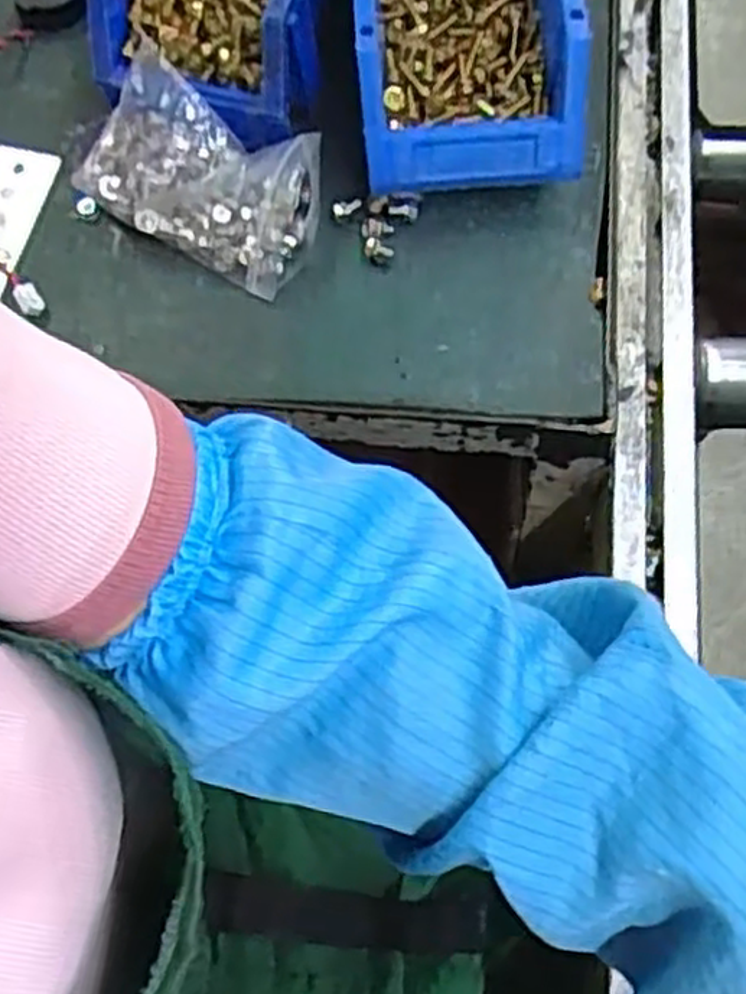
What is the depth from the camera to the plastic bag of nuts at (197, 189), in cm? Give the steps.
Edges: (106, 121), (316, 232)
True span parallel to the image plane ≈ 12.1 cm
Apparent span = sqrt((316 - 106)^2 + (232 - 121)^2) = 238 px
Focal length ≈ 970 px
Distance = focal length * true span / apparent span = 970 * 12.1 / 238 = 49.3 cm
